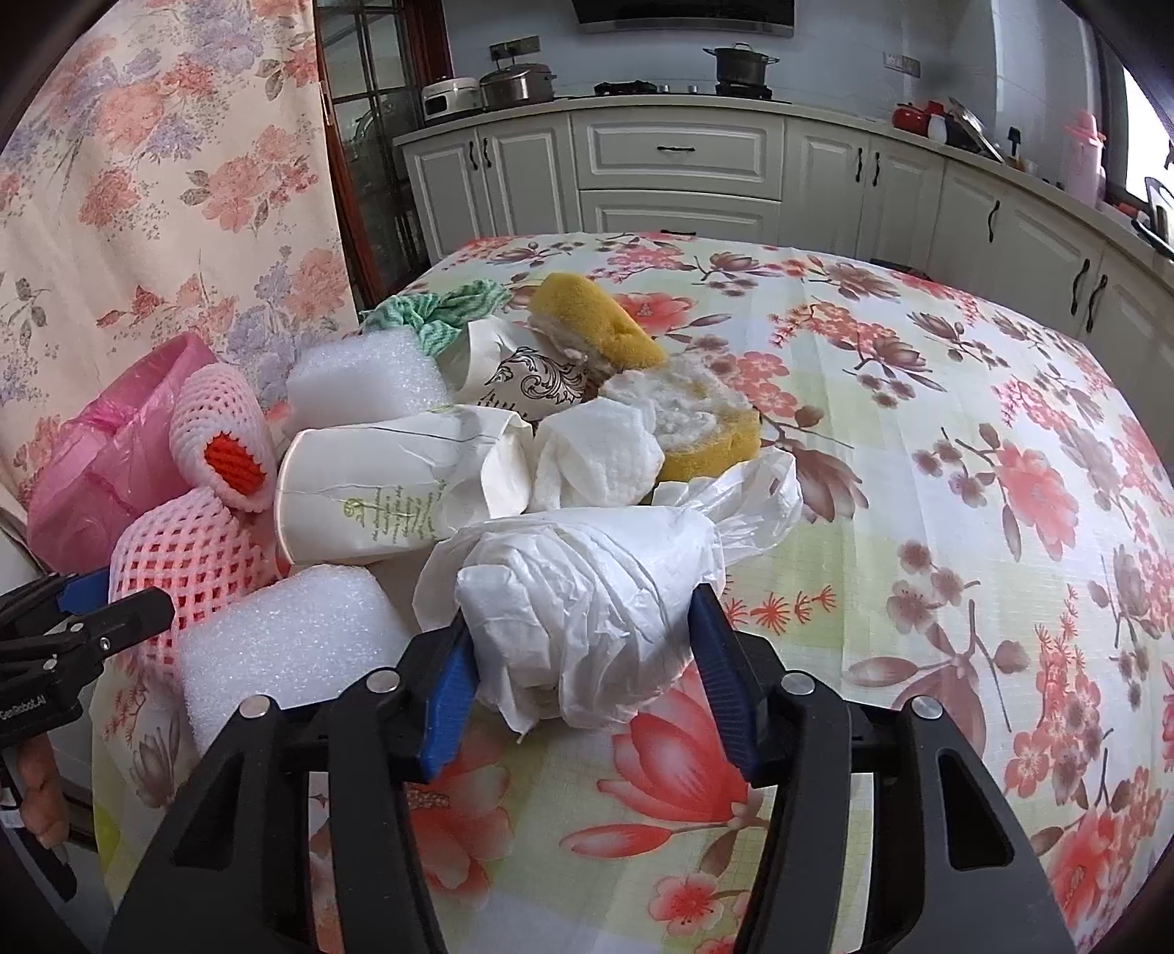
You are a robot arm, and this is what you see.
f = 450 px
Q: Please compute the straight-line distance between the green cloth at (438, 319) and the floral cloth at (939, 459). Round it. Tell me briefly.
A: Best guess: 10 in.
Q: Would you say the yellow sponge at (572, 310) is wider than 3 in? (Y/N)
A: N.
